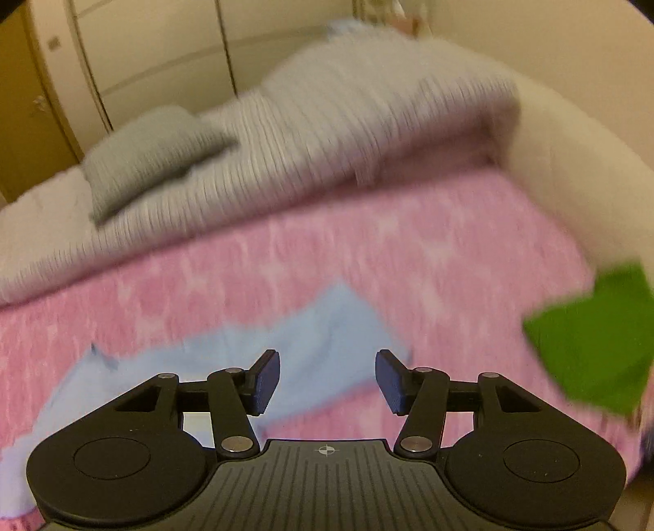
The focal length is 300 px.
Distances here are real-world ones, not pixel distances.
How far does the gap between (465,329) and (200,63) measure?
1914 millimetres

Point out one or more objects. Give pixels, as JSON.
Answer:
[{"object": "folded green cloth", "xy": [593, 339]}]

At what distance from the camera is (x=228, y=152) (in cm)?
70.3

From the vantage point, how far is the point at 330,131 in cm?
62.4

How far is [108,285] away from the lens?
2.026 feet

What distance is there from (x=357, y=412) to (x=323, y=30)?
200.0 centimetres

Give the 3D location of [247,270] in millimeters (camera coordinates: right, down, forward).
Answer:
(-166, -29, 617)

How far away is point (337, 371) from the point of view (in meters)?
0.472

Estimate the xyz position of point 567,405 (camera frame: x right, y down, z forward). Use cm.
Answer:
(40.7, 20.7, 36.6)

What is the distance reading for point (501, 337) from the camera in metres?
0.476

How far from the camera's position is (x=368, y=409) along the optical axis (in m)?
0.427

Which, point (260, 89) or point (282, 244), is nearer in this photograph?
point (282, 244)

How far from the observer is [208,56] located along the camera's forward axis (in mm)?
1326

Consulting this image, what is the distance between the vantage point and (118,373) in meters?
0.480

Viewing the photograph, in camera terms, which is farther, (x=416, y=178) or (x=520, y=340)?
(x=416, y=178)

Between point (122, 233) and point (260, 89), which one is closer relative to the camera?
point (122, 233)

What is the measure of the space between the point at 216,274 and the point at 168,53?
1612 millimetres

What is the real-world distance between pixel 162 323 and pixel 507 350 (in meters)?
0.658
